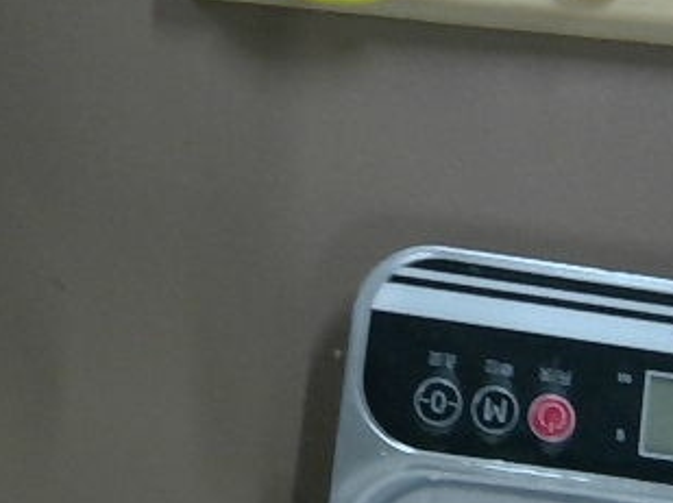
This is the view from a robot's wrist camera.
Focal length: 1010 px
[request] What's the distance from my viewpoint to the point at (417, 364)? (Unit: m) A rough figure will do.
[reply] 0.25 m.
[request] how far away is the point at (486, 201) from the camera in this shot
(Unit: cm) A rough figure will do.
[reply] 28 cm.
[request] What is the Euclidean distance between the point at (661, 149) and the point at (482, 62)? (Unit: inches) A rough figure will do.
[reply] 2 in.
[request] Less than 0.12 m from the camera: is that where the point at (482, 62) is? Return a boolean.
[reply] False
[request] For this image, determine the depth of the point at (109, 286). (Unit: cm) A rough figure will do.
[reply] 27 cm.
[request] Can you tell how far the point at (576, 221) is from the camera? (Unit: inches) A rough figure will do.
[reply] 11 in.
